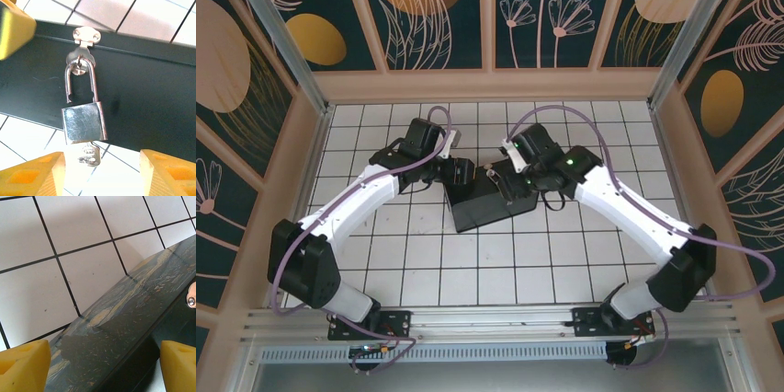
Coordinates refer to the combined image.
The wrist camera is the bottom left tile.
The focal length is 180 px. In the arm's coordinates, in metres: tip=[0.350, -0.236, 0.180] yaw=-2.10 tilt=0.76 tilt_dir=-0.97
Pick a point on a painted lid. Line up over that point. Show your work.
Painted lid: at (139, 305)
Where the gripper would land: (58, 333)
Error right in the picture ≈ 0.039 m
Error up in the picture ≈ 0.026 m
Picture right, in the arm's axes = (cos(yaw), sin(yaw)) = (cos(-2.10), sin(-2.10)) = (-0.505, -0.863)
Picture up, in the arm's axes = (-sin(yaw), cos(yaw)) = (0.863, -0.505)
Move = error right · picture right + error up · picture up = 0.039 · (-0.505, -0.863) + 0.026 · (0.863, -0.505) = (0.003, -0.047) m
Goal = tip + move = (0.350, -0.236) + (0.003, -0.047) = (0.353, -0.283) m
Length of the move = √(0.003² + (-0.047)²) = 0.047 m
Lined up before moving (within 0.02 m)? 0.047 ≥ 0.02, so no
